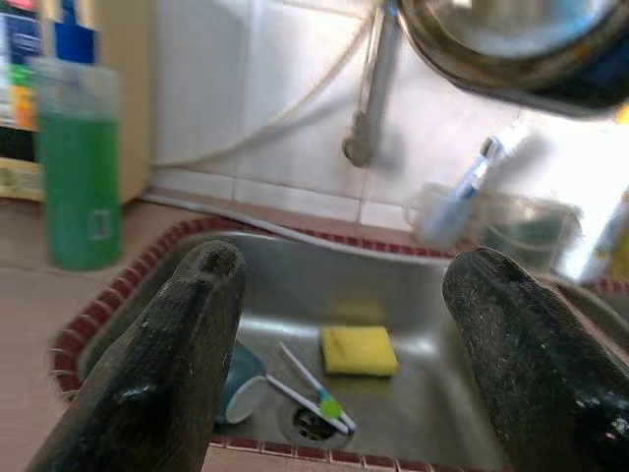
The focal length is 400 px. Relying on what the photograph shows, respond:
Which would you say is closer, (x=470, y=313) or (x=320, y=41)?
(x=470, y=313)

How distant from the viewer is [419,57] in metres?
0.520

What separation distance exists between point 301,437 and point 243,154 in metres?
0.373

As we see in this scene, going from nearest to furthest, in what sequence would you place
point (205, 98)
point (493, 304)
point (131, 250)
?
point (493, 304), point (131, 250), point (205, 98)

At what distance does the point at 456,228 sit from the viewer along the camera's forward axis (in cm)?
54.4

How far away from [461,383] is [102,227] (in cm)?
45.0

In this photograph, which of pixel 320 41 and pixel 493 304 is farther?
pixel 320 41

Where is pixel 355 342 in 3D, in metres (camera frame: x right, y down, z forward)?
(0.054, 0.146, 0.534)

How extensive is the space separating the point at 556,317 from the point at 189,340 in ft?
0.206

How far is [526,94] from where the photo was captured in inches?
20.36

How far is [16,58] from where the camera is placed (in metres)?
0.356

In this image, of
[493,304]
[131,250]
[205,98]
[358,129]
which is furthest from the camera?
[205,98]

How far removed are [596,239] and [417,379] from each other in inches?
11.63

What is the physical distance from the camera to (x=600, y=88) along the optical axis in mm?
494

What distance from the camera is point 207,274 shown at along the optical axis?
8.1 cm

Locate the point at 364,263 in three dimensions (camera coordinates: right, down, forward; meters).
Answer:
(0.065, 0.038, 0.529)

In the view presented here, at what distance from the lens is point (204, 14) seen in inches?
19.85

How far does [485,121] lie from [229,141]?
36.1cm

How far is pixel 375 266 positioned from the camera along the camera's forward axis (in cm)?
53.1

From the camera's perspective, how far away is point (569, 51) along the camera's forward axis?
449 millimetres

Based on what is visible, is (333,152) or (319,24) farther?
(333,152)

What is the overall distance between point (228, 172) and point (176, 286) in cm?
52.2

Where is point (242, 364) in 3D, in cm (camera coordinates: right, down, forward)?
(-7.7, 13.6, 41.4)
